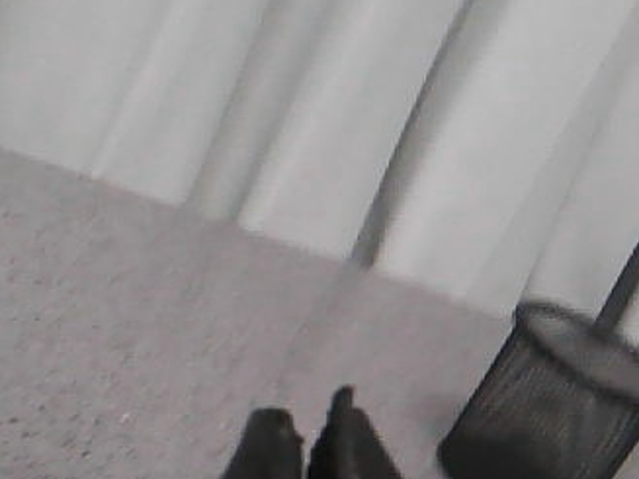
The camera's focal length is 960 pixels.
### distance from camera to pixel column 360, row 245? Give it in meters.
It's about 0.731m away.

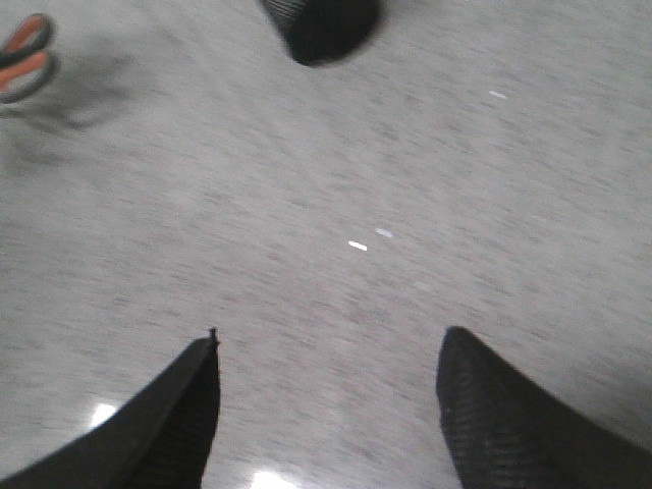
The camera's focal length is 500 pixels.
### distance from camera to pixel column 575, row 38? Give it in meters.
It's about 0.310m away.

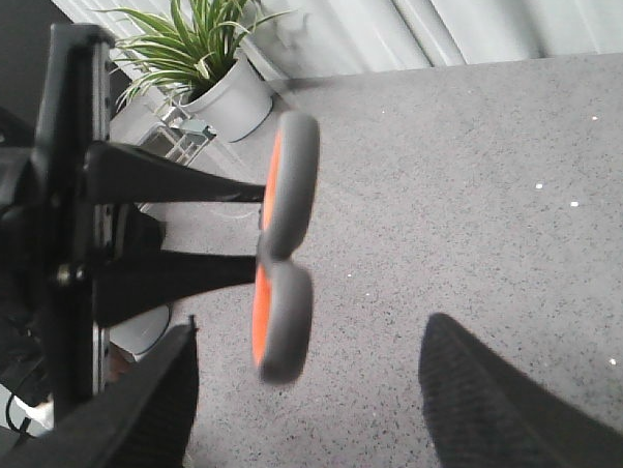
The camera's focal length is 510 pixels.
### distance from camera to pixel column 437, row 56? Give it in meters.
It's about 0.791m away.

